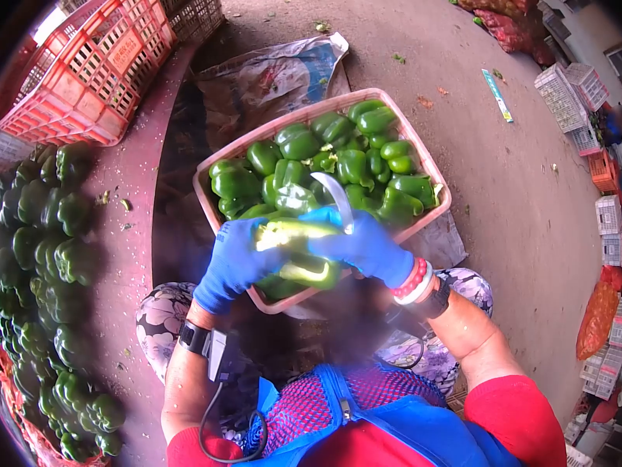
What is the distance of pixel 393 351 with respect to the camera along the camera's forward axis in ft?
1.222

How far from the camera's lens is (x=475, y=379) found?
210 millimetres

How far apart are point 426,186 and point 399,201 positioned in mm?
111

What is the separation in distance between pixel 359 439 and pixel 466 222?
0.914m

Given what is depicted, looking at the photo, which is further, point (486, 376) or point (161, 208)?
point (161, 208)

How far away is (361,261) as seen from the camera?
0.928 feet

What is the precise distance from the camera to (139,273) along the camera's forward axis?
36.5 centimetres

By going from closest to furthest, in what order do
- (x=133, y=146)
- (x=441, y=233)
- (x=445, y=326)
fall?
(x=445, y=326) → (x=133, y=146) → (x=441, y=233)

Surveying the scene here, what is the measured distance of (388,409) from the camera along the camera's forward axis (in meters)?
0.177

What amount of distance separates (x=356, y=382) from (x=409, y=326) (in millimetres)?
118

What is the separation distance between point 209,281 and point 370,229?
21.5 centimetres

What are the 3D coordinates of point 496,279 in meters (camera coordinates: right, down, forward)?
(0.820, 0.193, 0.816)

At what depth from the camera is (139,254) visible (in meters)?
0.369

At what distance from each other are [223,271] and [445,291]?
28.7 centimetres

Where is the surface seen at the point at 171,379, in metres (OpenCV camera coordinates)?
(-0.187, 0.184, 0.230)

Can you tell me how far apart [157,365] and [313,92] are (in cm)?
92.6

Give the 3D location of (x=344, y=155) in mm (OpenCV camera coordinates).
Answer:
(70, -168, 492)

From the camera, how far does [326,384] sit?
24.5 cm

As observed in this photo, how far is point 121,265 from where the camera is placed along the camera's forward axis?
1.193 feet

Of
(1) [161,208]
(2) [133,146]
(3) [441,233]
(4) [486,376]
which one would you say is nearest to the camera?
(4) [486,376]

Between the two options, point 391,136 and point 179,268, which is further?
point 179,268

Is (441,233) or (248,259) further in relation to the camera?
(441,233)

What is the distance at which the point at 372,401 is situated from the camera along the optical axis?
0.648ft
